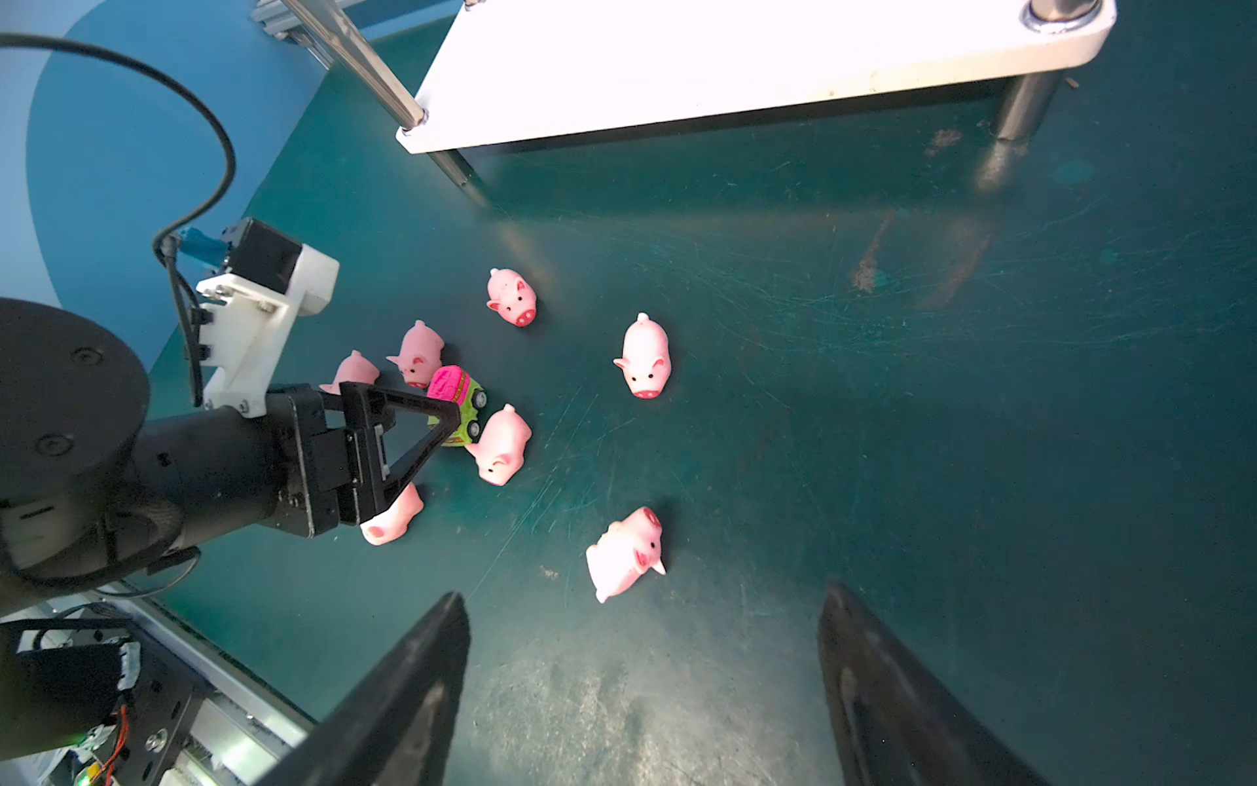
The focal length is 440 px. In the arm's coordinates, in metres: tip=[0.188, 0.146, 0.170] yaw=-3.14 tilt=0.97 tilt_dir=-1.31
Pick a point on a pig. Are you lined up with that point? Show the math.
Pig: at (622, 555)
Spot straight below the gripper: (735, 598)
Error right in the picture: about -0.053 m
Error up in the picture: about 0.020 m
Picture right, in the arm's axes = (cos(yaw), sin(yaw)) = (cos(-3.14), sin(-3.14)) = (-1.000, -0.002)
Picture up, in the arm's axes = (-sin(yaw), cos(yaw)) = (0.002, -1.000)
Move = error right * picture right + error up * picture up = -0.053 * (-1.000, -0.002) + 0.020 * (0.002, -1.000) = (0.053, -0.020) m
Goal = tip + move = (0.188, 0.146) + (0.053, -0.020) = (0.241, 0.126) m
Distance to move = sqrt(0.053^2 + (-0.020)^2) = 0.057 m
Lined up (within 0.02 m)? 0.057 >= 0.02, so no
